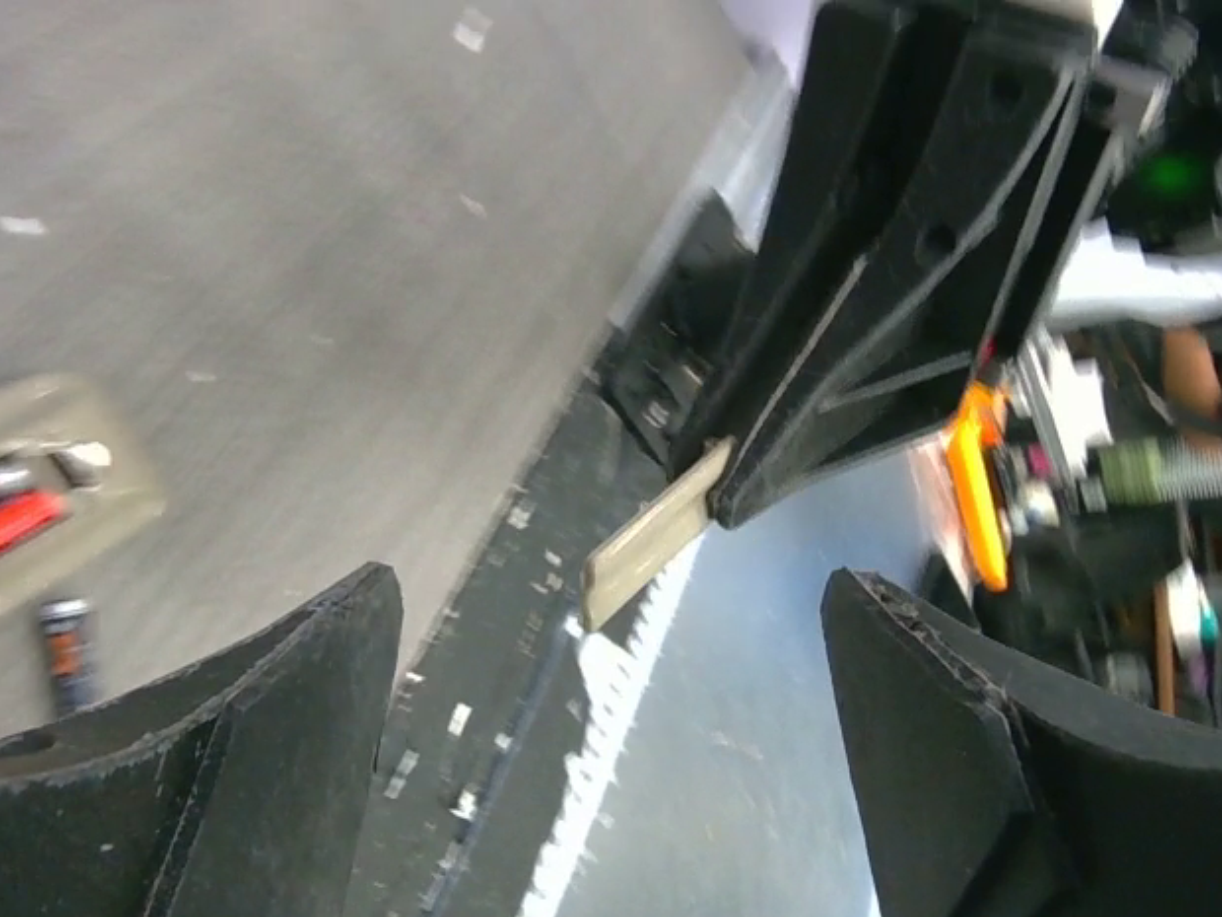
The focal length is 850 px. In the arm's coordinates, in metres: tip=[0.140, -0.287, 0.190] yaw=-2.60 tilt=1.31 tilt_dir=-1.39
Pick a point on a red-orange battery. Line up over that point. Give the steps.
Red-orange battery: pixel (30, 511)
Where the gripper would land: (150, 628)
Offset right in the image ≈ -0.042 m
Offset up in the image ≈ 0.025 m
Image right, in the arm's axes = (cos(yaw), sin(yaw)) = (cos(-2.60), sin(-2.60)) = (-0.857, -0.516)
Image up, in the arm's axes = (-sin(yaw), cos(yaw)) = (0.516, -0.857)
Move = offset right × image right + offset up × image up = -0.042 × (-0.857, -0.516) + 0.025 × (0.516, -0.857) = (0.049, 0.000) m
Target = tip + move = (0.140, -0.287) + (0.049, 0.000) = (0.189, -0.287) m
Distance to move = √(0.049² + 0.000²) = 0.049 m
Lined up before moving (within 0.02 m)? 0.049 ≥ 0.02, so no
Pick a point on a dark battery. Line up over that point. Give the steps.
Dark battery: pixel (66, 616)
Where the gripper would land: (150, 628)
Offset right in the image ≈ -0.025 m
Offset up in the image ≈ 0.001 m
Image right, in the arm's axes = (cos(yaw), sin(yaw)) = (cos(-2.60), sin(-2.60)) = (-0.857, -0.516)
Image up, in the arm's axes = (-sin(yaw), cos(yaw)) = (0.516, -0.857)
Move = offset right × image right + offset up × image up = -0.025 × (-0.857, -0.516) + 0.001 × (0.516, -0.857) = (0.022, 0.012) m
Target = tip + move = (0.140, -0.287) + (0.022, 0.012) = (0.162, -0.275) m
Distance to move = √(0.022² + 0.012²) = 0.025 m
Lined up before moving (within 0.02 m)? 0.025 ≥ 0.02, so no
